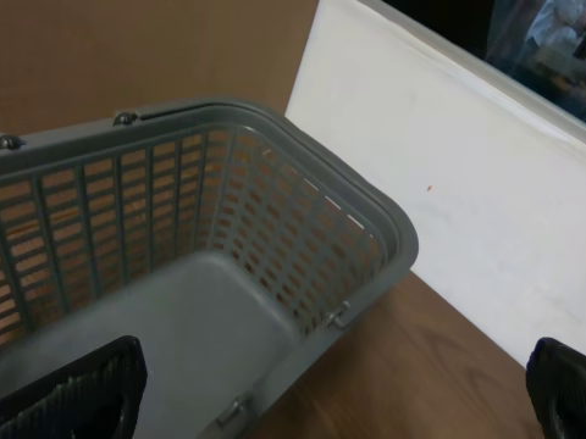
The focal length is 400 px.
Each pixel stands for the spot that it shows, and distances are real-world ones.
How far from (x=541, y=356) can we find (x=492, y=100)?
0.571 m

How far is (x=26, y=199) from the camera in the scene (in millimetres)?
376

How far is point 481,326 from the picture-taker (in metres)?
0.707

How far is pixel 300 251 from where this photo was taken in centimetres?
53.4

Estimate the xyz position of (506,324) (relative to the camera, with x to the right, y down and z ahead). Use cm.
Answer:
(38.0, 18.9, 67.0)

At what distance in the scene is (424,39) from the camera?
60.3 cm

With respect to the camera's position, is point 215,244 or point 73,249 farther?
point 215,244

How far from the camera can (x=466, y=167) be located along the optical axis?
62.2cm

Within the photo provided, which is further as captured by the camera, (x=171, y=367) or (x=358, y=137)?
(x=358, y=137)

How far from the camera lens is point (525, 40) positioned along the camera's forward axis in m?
0.538

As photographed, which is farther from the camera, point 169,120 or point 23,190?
point 169,120

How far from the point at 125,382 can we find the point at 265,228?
0.471 m

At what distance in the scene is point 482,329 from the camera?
70.7cm

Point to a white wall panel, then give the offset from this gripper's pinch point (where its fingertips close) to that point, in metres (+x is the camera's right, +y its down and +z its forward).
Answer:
(526,232), offset (0.360, -0.014, 0.495)

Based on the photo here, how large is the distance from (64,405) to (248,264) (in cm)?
54.3

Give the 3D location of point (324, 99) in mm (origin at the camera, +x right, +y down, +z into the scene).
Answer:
(63, -236, 775)

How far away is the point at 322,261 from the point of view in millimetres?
501

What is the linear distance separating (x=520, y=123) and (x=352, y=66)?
0.307 m
